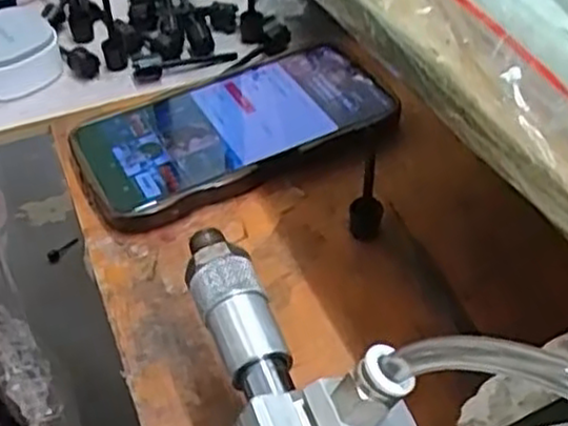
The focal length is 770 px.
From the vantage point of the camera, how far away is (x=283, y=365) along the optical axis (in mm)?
247

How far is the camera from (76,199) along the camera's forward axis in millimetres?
384

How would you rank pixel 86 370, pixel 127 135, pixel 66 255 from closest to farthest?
pixel 127 135, pixel 86 370, pixel 66 255

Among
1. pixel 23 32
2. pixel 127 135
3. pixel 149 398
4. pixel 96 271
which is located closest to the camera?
pixel 149 398

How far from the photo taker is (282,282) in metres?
0.347

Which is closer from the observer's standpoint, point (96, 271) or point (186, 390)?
point (186, 390)

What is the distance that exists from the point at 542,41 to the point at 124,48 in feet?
0.968

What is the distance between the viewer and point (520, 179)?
0.679 feet

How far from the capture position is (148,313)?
33.7cm

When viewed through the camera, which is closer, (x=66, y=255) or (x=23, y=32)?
(x=23, y=32)

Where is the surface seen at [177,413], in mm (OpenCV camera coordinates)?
(-43, 81, 303)

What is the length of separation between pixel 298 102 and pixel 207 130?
0.053 meters

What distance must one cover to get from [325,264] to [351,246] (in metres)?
0.019

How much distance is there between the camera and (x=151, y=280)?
350mm

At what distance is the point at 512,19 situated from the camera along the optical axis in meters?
0.226

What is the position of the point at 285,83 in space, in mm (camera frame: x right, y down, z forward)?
(1, -70, 420)

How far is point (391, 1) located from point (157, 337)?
0.552 feet

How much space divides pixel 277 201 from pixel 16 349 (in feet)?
1.141

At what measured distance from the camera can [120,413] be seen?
1062 millimetres

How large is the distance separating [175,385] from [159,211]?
0.090 m

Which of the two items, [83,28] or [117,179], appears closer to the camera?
[117,179]

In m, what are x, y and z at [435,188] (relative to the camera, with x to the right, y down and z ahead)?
(0.074, -0.012, 0.383)

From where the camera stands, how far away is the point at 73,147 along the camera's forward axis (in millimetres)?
396
